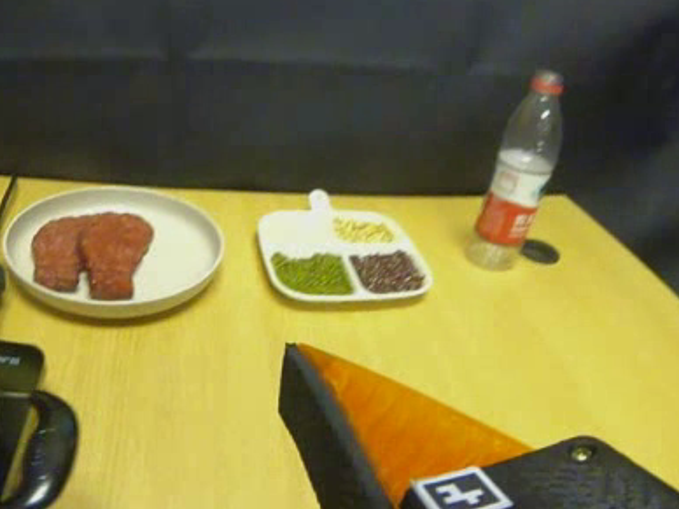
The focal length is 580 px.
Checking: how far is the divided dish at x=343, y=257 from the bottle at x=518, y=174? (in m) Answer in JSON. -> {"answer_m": 0.194}
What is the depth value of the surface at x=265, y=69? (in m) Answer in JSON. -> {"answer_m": 0.574}
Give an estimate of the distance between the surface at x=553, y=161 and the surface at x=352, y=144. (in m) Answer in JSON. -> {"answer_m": 0.240}
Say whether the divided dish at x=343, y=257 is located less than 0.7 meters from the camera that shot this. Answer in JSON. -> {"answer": true}
